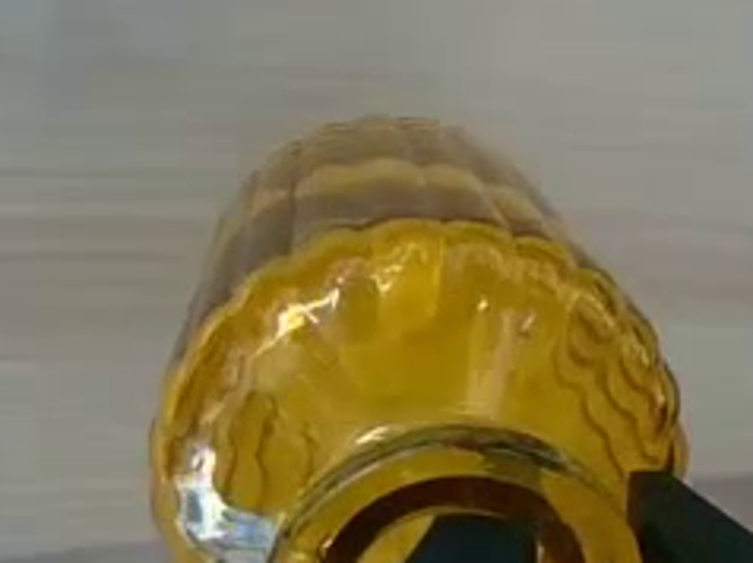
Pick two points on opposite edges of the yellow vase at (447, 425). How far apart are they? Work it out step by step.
Real span ≈ 5.1 cm
Edge pixels: (177, 344), (628, 480)
Span in the image = √((628 - 177)² + (480 - 344)²) = 471 px
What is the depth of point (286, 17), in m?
0.219
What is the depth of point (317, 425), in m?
0.101
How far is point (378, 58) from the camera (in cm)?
22.7
